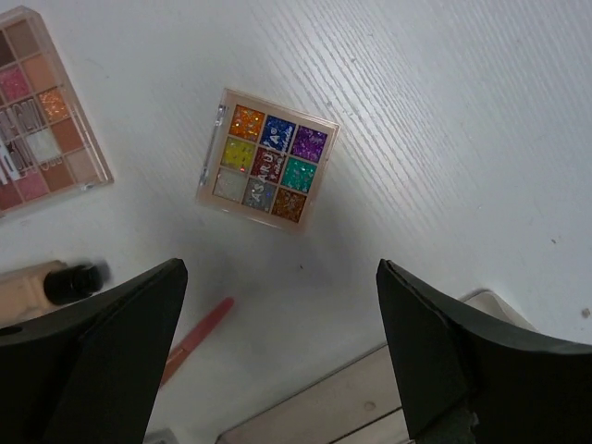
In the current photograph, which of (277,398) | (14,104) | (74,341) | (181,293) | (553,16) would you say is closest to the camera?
(74,341)

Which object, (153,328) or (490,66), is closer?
(153,328)

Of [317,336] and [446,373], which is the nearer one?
[446,373]

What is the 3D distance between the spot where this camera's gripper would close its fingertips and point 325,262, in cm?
9.0

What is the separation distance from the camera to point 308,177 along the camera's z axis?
0.729 feet

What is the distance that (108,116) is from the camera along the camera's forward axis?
221 mm

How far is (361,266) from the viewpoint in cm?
23.5

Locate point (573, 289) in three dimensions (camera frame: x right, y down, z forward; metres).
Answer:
(0.178, 0.040, 0.230)

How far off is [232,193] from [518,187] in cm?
17.4

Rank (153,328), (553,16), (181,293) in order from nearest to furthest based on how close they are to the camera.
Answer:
(153,328)
(181,293)
(553,16)

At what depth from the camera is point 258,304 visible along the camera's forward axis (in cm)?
24.5

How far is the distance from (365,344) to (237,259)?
105mm

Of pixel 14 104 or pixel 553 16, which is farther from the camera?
pixel 14 104

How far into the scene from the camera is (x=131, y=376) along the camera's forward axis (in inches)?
4.03

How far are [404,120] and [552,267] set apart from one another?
0.438ft

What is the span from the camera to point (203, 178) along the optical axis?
0.227m

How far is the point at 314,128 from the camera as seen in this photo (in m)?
0.215

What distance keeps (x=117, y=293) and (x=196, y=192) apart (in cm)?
13.3

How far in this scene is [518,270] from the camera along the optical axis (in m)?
0.229

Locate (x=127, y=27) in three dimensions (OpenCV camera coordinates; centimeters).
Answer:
(-9.8, -11.6, 20.8)

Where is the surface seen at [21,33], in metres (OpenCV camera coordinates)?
(-0.159, -0.112, 0.207)

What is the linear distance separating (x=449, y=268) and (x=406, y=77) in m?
0.120

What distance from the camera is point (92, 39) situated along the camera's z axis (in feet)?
0.691

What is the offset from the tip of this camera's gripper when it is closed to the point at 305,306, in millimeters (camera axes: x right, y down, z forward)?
(13, 37, 94)

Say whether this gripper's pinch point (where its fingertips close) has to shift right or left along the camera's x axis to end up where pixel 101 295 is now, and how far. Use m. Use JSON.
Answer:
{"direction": "left", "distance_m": 0.049}

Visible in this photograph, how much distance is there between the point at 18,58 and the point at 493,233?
0.304 meters

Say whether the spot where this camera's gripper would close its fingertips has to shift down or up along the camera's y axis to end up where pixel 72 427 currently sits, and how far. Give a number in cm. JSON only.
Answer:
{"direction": "down", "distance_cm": 2.7}
